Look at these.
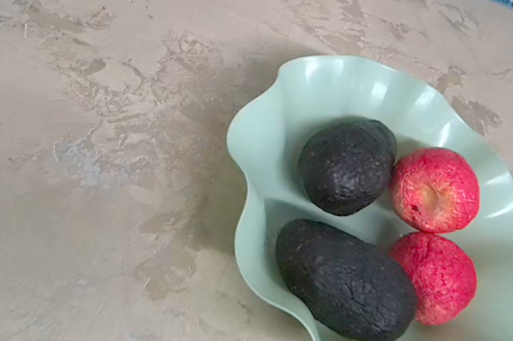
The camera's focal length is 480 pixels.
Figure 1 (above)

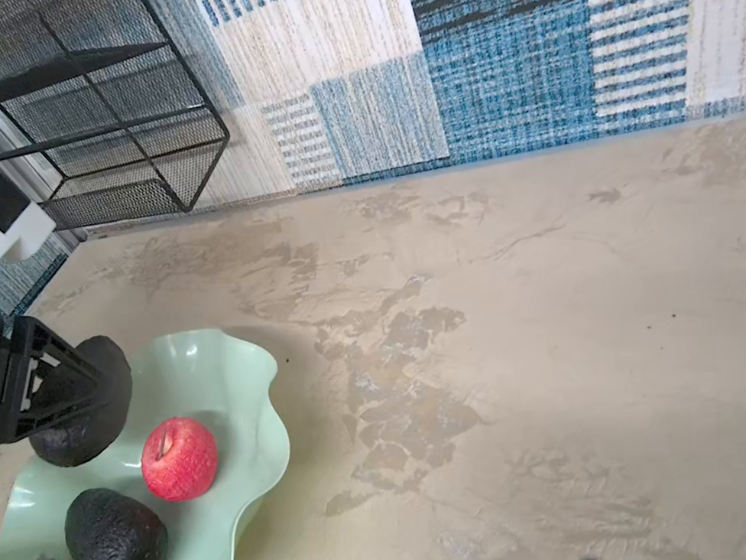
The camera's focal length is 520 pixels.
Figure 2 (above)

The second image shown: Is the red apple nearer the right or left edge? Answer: Left.
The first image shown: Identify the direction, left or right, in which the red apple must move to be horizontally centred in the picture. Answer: Left.
